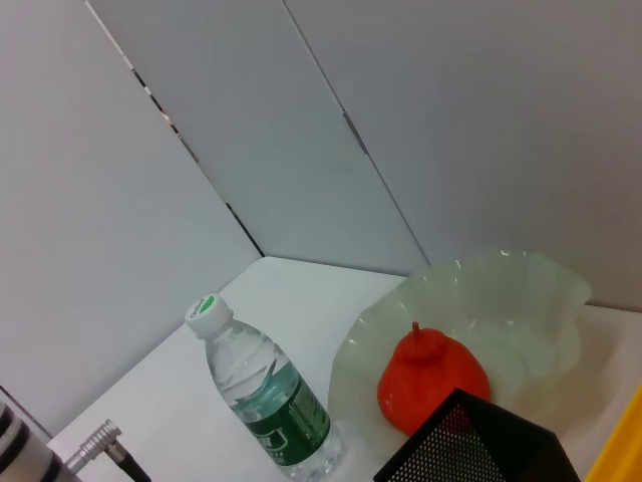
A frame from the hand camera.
Along the camera's viewing axis, the pen holder at (x=482, y=442) is 14.1 inches out.
A straight line from the orange at (x=431, y=377) to the spot at pixel (x=203, y=348) would be 17.5 inches long.
The range from the camera to the spot at pixel (x=387, y=449) is 17.2 inches.
